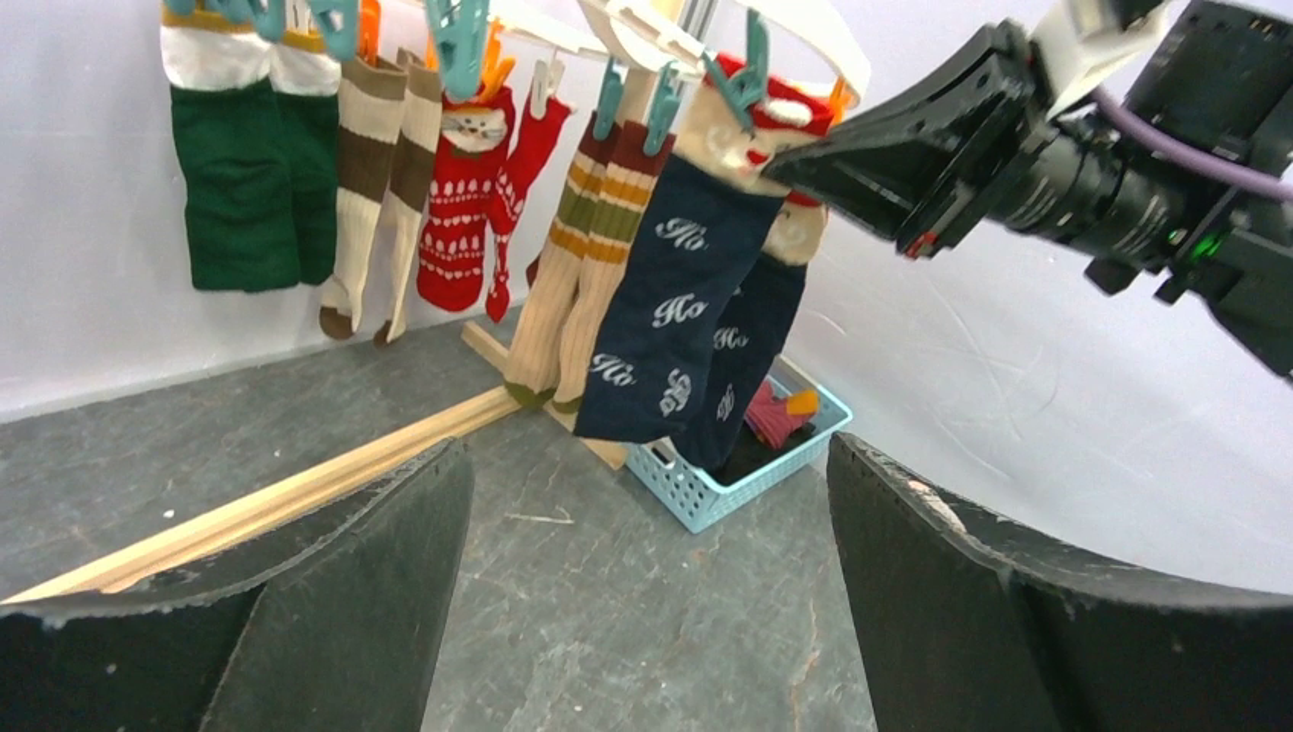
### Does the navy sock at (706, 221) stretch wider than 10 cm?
no

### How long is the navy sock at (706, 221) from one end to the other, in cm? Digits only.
18.1

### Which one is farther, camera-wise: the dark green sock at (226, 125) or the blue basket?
blue basket

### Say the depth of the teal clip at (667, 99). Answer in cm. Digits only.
51.7

